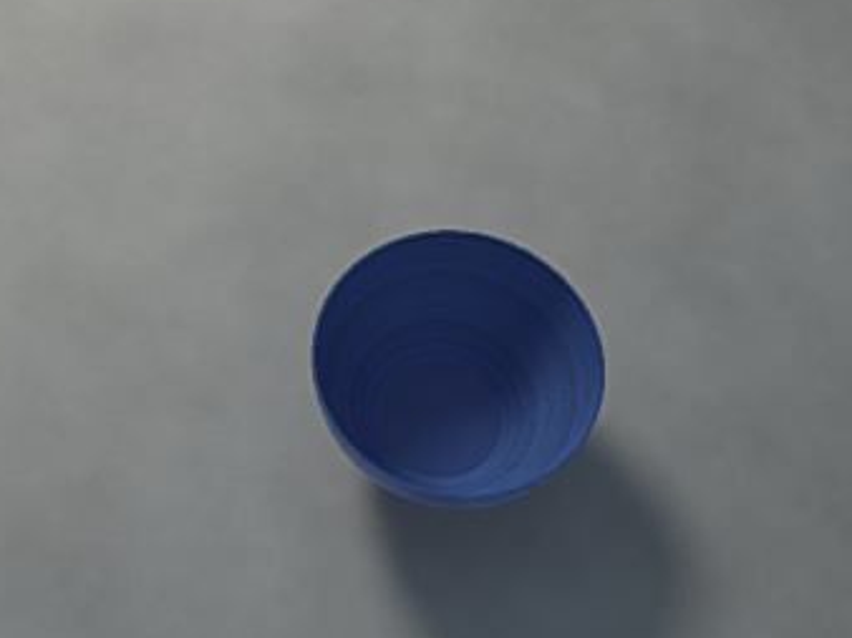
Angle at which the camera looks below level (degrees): 62°
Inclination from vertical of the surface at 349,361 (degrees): 33°
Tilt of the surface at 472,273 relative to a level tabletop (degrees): 70°
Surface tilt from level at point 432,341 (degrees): 49°
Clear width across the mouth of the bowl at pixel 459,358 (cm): 9.3 cm
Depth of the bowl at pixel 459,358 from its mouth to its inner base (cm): 5.0 cm
